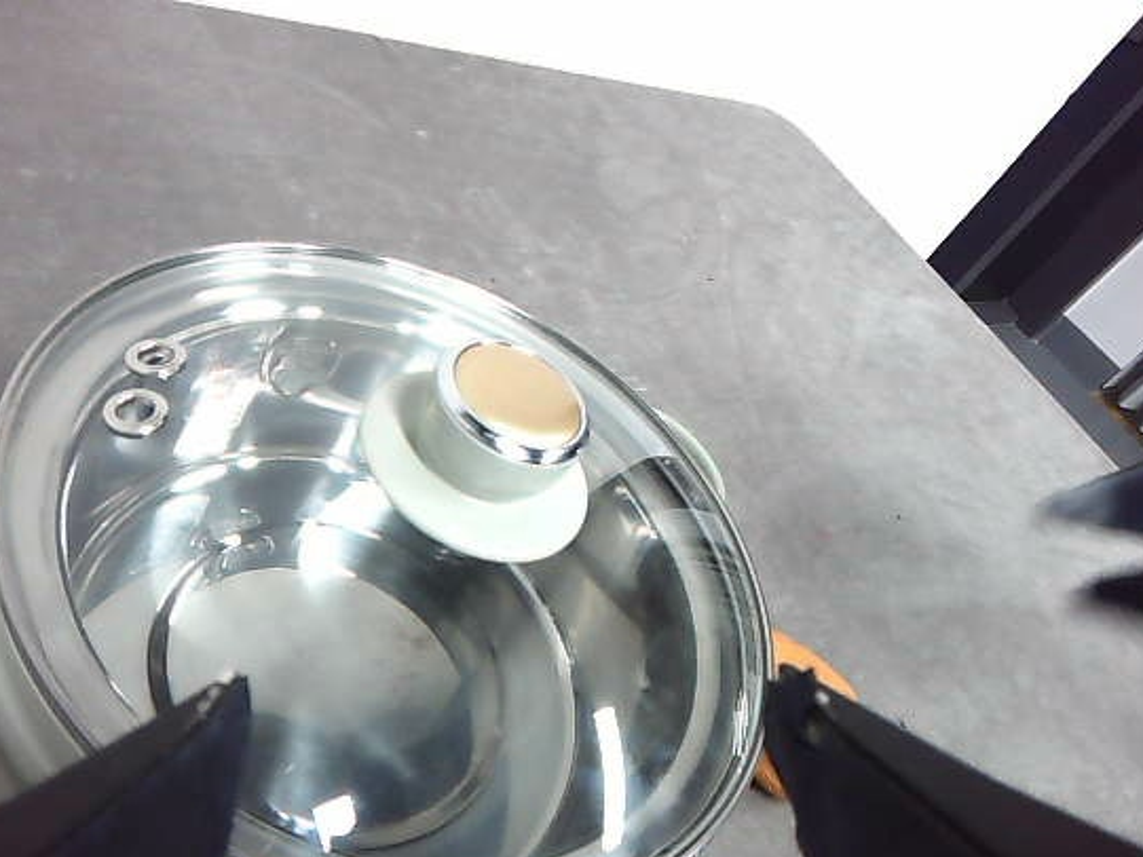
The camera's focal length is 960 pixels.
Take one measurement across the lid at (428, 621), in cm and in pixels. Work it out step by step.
Real span ~ 23.3 cm
Endpoints: (53, 325), (702, 838)
Span in the image = sqrt((702 - 53)**2 + (838 - 325)**2) = 827 px
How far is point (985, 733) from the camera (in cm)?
56.6
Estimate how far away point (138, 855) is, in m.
0.098
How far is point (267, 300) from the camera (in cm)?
33.2
